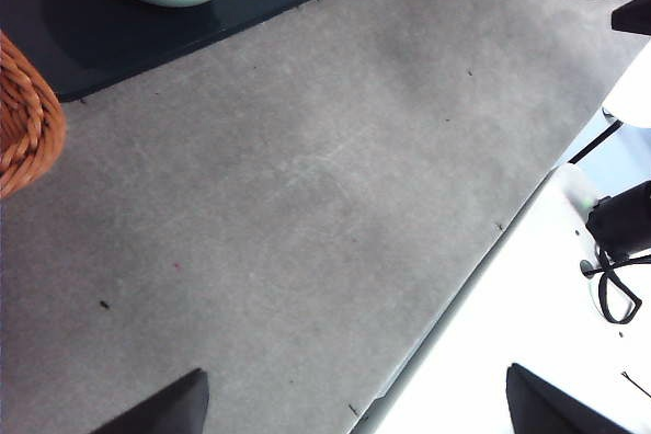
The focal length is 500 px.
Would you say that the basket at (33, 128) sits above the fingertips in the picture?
Yes.
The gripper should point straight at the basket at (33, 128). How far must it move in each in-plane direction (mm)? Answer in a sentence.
To aim the arm at the basket at (33, 128), jog it 141 millimeters left and 49 millimeters up.
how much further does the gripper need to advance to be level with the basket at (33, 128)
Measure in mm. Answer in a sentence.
In the gripper's forward direction, the gap from the tips to the basket at (33, 128) measures 116 millimeters.
